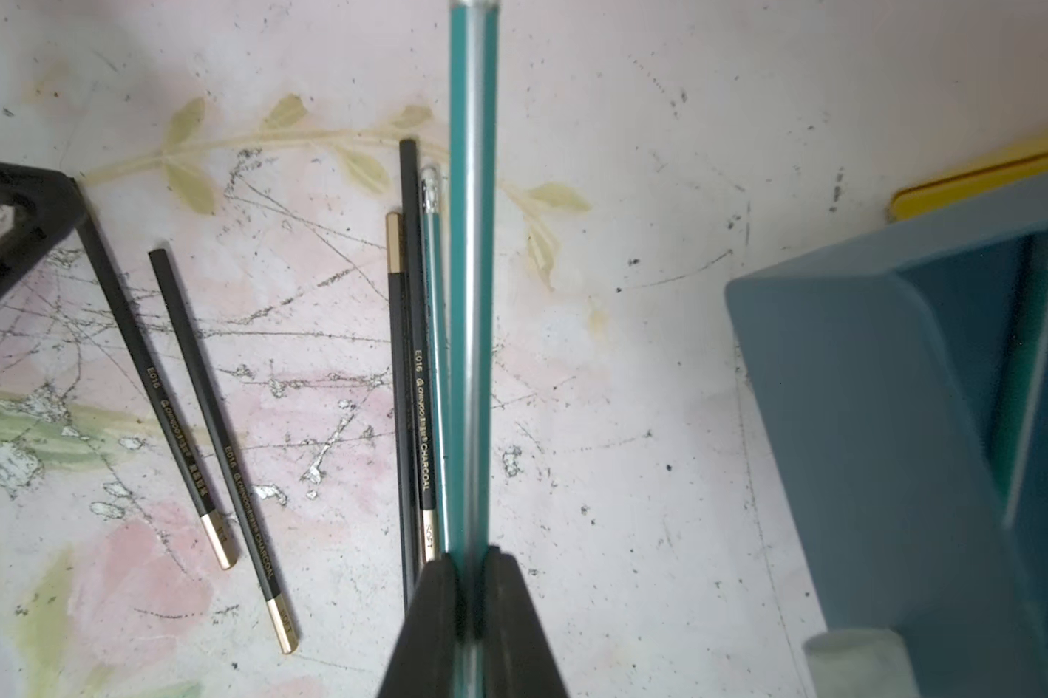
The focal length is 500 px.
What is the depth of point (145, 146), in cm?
22.4
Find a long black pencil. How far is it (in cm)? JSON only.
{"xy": [182, 324], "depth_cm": 21.9}
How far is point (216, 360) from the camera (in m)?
0.224
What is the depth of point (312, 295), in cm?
22.5
